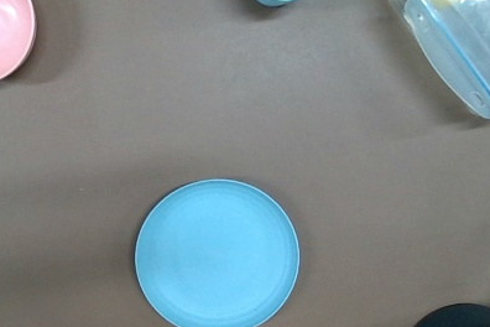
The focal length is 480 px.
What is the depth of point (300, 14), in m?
0.549
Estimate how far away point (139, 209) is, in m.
0.595
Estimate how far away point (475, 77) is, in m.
0.482
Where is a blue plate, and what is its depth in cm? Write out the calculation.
Position in the image: (218, 245)
Endpoints: (135, 258), (298, 258)
Apparent size = 298 − 135 = 163 px
Actual size ≈ 20.2 cm
Distance from the camera = focal length × actual size ÷ apparent size = 480 × 20.2 ÷ 163 = 59.5 cm
